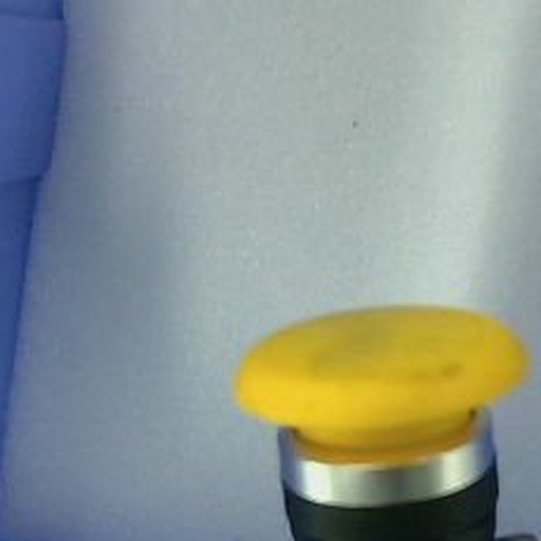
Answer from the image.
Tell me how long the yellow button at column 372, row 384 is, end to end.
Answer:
0.039m
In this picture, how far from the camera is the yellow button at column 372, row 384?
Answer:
0.144m
